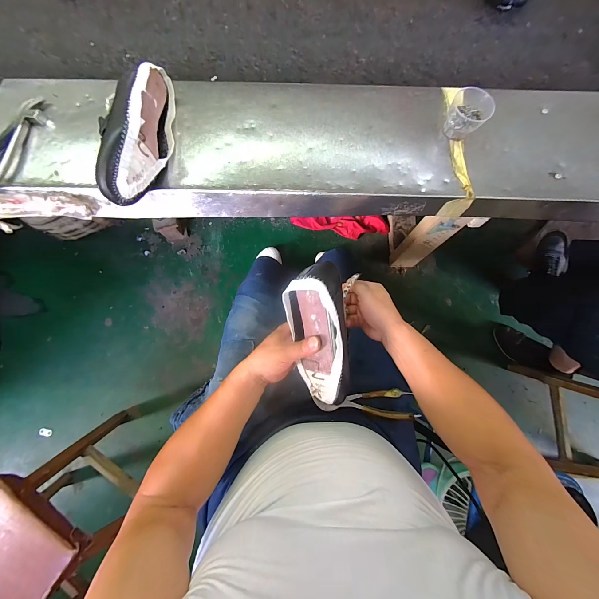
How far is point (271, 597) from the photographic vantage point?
0.210 meters

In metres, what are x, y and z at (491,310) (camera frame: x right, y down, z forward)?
(0.774, 0.044, 1.077)

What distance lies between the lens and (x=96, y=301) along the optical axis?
3.676ft

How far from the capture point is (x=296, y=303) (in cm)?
38.5

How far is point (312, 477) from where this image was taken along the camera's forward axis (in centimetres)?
33.0

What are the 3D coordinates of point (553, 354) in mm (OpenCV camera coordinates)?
(839, 181, 881)

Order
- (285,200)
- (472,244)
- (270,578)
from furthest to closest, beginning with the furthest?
(472,244)
(285,200)
(270,578)

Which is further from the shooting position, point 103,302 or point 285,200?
point 103,302

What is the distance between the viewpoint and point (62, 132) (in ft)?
1.525

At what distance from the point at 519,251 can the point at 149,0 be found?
1382 mm

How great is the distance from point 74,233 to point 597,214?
1618mm

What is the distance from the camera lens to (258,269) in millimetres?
649

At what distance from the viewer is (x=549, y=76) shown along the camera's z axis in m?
0.532

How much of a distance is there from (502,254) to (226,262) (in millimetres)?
1156

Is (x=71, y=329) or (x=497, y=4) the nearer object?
(x=497, y=4)

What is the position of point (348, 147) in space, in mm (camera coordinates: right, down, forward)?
(85, -259, 457)

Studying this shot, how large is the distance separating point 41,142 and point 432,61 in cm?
75.7

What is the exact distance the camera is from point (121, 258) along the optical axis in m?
1.163

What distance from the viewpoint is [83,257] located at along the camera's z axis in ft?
3.788

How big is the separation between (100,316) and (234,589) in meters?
1.188

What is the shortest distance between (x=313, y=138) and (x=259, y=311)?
348mm

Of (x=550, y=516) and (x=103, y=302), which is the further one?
(x=103, y=302)

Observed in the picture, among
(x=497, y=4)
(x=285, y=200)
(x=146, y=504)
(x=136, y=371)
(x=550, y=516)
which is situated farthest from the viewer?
(x=136, y=371)
